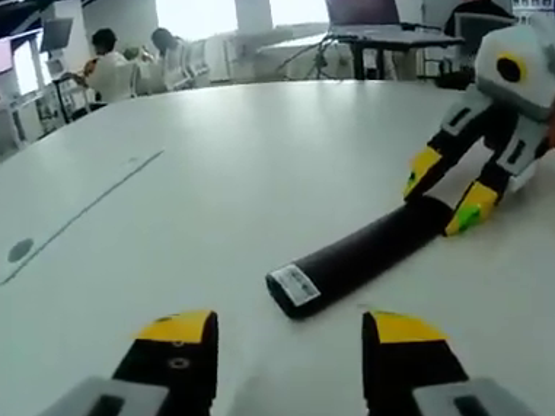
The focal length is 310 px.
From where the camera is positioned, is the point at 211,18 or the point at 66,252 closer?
the point at 66,252

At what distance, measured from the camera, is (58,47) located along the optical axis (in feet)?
7.71

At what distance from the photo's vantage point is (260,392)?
5.16 inches

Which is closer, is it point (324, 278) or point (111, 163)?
point (324, 278)

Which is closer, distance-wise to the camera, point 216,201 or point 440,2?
point 216,201

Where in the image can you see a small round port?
(19,250)

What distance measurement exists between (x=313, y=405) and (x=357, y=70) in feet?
3.13

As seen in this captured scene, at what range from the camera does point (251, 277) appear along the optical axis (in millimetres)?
200

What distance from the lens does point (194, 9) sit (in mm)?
4116

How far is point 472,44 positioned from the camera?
1.49 metres

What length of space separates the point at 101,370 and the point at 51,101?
17.045 feet

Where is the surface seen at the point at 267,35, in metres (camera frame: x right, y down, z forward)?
(-0.159, -2.496, 3.938)

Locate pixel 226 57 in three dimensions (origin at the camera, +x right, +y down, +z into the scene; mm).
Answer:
(-795, -2289, 4227)

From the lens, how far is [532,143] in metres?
0.17

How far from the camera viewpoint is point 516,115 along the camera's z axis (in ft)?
0.61

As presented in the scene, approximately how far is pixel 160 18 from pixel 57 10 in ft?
7.62

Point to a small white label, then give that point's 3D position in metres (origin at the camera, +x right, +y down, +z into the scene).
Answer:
(296, 285), at (0.011, 0.045, 0.171)

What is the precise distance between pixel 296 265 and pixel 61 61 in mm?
3769

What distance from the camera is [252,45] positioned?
13.306 ft

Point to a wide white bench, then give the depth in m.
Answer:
[235,191], 0.299 m
